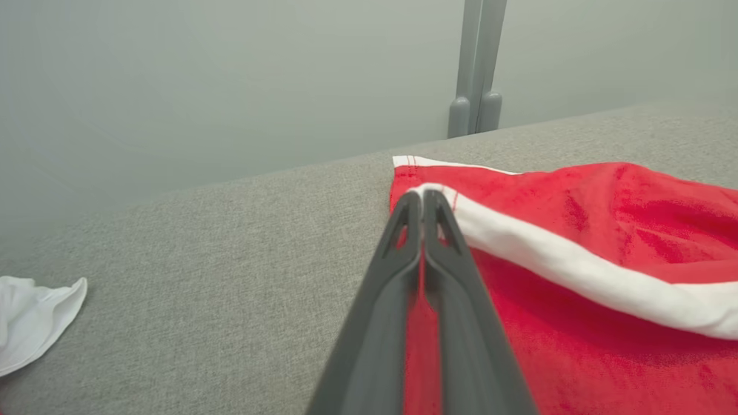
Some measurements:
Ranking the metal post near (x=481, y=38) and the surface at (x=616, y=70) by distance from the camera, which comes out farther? The surface at (x=616, y=70)
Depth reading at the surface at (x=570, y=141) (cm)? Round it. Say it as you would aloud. Thirty-two centimetres
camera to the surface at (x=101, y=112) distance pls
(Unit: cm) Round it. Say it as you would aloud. Fifty-two centimetres
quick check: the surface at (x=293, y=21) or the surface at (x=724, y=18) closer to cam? The surface at (x=293, y=21)
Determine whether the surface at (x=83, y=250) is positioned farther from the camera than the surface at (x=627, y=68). No
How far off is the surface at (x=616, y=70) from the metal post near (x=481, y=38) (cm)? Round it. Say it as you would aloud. Thirty-three centimetres
